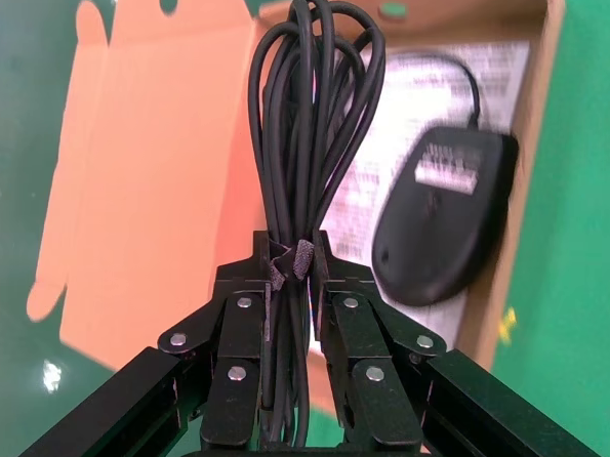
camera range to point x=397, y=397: 9 cm
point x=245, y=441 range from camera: 8 cm
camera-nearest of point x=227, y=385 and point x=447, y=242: Point x=227, y=385
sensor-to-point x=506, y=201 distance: 24 cm
